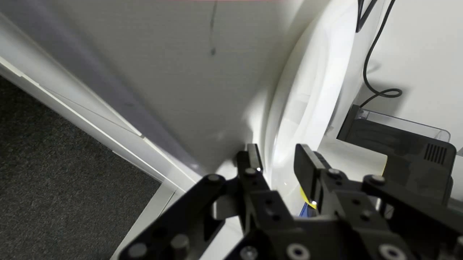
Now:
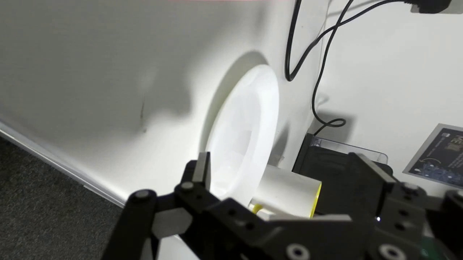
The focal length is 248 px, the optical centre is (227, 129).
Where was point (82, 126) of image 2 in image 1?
[131, 14]
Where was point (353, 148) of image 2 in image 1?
[407, 123]
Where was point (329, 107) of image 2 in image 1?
[379, 77]
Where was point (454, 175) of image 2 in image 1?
out of view
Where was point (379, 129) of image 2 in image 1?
[438, 103]
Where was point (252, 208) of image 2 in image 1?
hidden
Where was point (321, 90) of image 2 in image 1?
[373, 56]
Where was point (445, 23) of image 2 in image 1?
out of view
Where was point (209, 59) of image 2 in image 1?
out of view
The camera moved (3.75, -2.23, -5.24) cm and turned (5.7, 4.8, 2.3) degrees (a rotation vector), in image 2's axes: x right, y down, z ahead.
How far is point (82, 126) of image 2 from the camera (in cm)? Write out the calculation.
In image 1: (131, 14)
Lens distortion: small
Corrected for the turn = (131, 14) rotated by (-5.7, -4.8, -2.3) degrees = (107, 43)
Parallax in y = 43 - 126 = -83 px
Pixels from centre = 43 - 129 = -86 px
Depth = (focal length × move down - pixels from centre × move ahead) / parallax = (248 × (-2.23) - (-86) × (-5.24)) / (-83) = (-553.04 - 450.64) / (-83) = -1003.68 / (-83) = 12.1 cm
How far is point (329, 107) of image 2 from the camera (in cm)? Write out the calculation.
In image 1: (379, 77)
Lens distortion: small
Corrected for the turn = (379, 77) rotated by (-5.7, -4.8, -2.3) degrees = (348, 99)
Parallax in x = 348 - 329 = 19 px
Pixels from centre = 348 - 227 = 121 px
Depth = (focal length × move right - pixels from centre × move ahead) / parallax = (248 × 3.75 - 121 × (-5.24)) / 19 = (930 - (-634.04)) / 19 = 1564.04 / 19 = 82.3 cm
